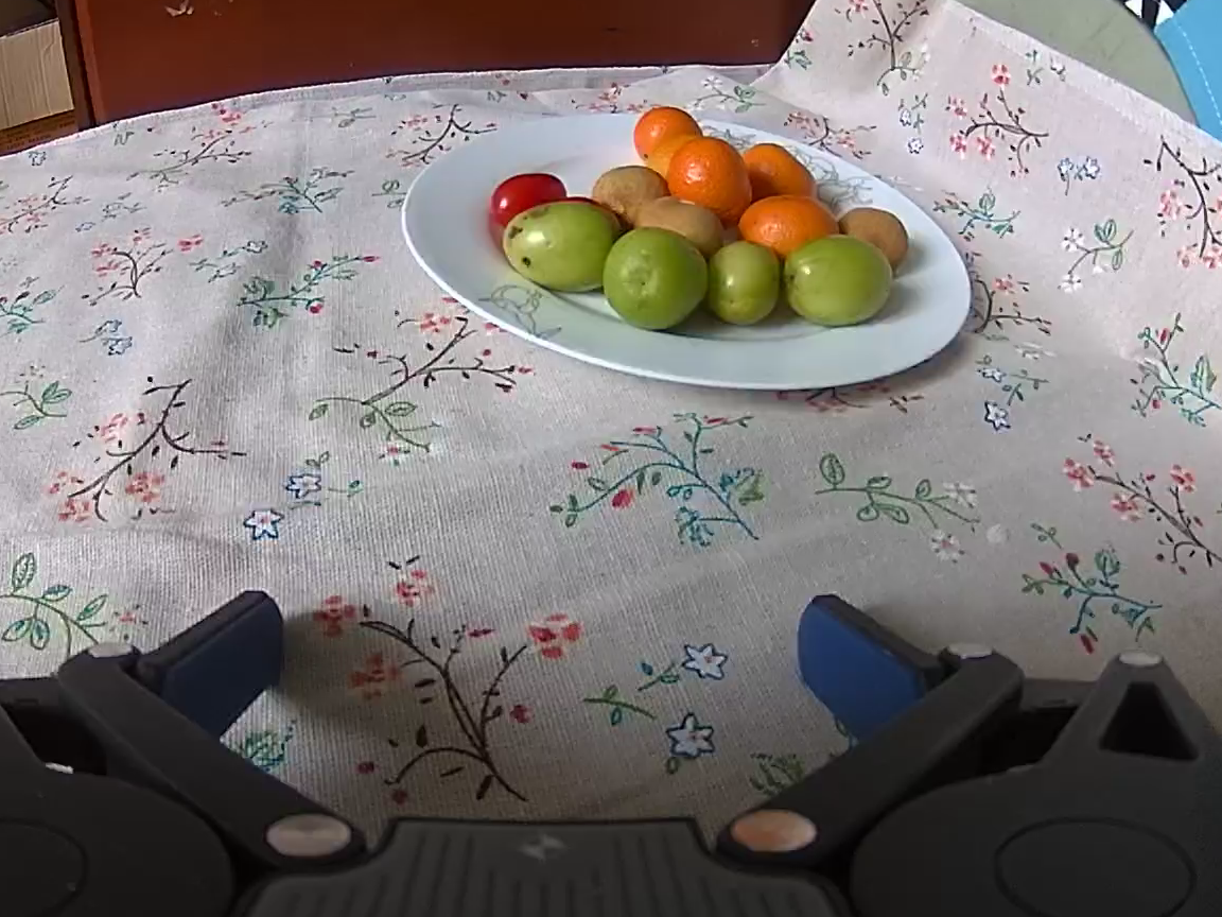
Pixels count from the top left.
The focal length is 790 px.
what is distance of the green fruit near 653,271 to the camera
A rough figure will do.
I'd estimate 21 centimeters.
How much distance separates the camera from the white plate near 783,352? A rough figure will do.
The depth is 22 centimeters.
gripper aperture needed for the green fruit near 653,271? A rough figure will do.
I'd say 3 centimeters.
